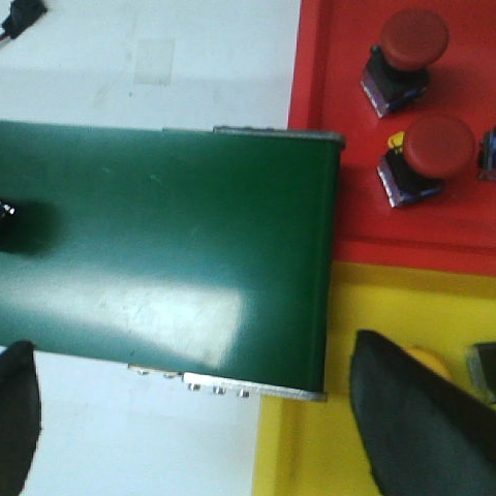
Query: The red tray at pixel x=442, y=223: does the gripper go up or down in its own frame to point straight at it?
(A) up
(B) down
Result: (B)
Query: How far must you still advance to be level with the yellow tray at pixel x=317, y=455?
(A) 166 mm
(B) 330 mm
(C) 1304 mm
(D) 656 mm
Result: (A)
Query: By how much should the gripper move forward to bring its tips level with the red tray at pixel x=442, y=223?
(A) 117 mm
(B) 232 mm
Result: (B)
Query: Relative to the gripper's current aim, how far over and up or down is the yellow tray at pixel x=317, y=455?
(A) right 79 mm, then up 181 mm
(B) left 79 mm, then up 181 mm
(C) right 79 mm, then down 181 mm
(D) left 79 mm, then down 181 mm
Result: (C)
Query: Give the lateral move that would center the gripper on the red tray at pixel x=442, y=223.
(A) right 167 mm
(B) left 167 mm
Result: (A)
